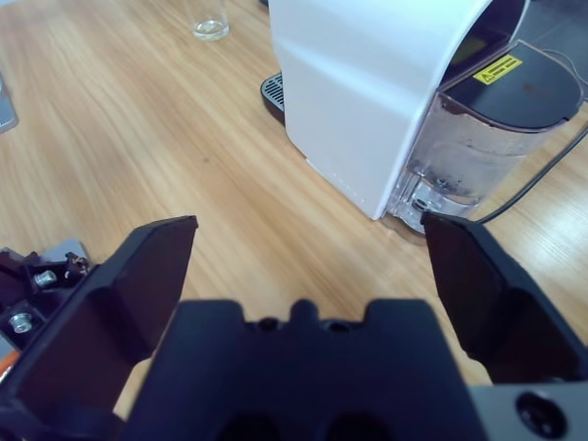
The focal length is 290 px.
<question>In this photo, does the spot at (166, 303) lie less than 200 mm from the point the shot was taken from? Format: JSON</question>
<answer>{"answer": true}</answer>
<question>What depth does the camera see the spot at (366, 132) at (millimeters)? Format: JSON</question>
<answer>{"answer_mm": 262}</answer>
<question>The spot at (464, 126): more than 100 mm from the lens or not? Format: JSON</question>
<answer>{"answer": true}</answer>
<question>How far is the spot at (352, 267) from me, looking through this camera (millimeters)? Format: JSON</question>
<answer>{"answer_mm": 306}</answer>
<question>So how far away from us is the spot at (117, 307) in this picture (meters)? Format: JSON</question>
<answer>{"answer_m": 0.076}</answer>
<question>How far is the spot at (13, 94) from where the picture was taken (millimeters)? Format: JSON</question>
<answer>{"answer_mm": 479}</answer>
